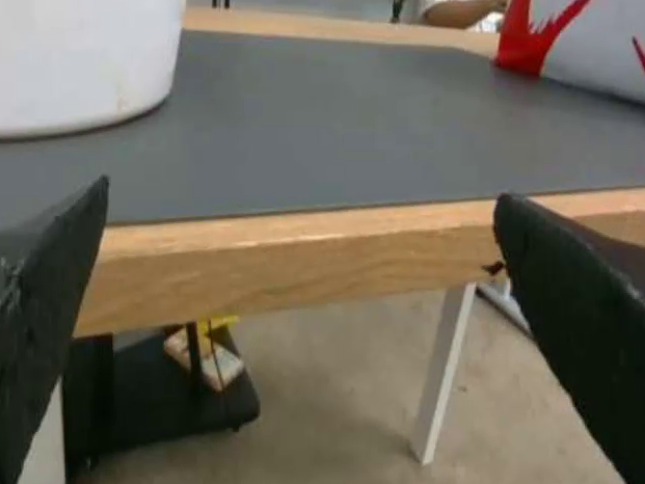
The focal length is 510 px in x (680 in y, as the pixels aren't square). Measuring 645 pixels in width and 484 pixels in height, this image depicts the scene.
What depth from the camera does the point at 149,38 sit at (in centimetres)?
24.7

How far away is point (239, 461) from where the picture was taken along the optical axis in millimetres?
1176

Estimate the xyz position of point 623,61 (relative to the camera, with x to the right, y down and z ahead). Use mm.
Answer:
(274, -125, 492)

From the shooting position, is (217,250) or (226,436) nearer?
(217,250)

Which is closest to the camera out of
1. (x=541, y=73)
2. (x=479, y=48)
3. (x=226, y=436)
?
(x=541, y=73)

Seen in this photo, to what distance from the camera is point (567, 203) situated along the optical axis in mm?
259

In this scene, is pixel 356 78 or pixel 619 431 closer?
pixel 619 431

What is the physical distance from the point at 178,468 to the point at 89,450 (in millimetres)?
197

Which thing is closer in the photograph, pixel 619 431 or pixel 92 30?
pixel 619 431

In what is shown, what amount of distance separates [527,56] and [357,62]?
22.3 cm

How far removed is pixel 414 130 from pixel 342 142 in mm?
61

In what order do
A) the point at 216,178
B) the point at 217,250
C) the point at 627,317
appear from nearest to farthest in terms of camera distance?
the point at 627,317 → the point at 217,250 → the point at 216,178

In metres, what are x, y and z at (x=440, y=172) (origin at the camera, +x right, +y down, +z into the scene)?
(0.059, -0.027, 0.265)

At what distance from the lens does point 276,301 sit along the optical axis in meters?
0.199

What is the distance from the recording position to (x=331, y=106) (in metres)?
0.339

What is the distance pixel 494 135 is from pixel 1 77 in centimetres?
28.3

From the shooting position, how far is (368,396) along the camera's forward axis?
4.713ft

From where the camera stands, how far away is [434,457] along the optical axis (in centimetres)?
131.1

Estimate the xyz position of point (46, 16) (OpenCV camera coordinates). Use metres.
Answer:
(-0.117, -0.072, 0.197)

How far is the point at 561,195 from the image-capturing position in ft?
0.874

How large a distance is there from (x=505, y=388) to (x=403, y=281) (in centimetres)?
147.9

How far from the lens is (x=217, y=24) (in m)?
0.592

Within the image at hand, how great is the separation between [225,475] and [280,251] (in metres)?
1.050
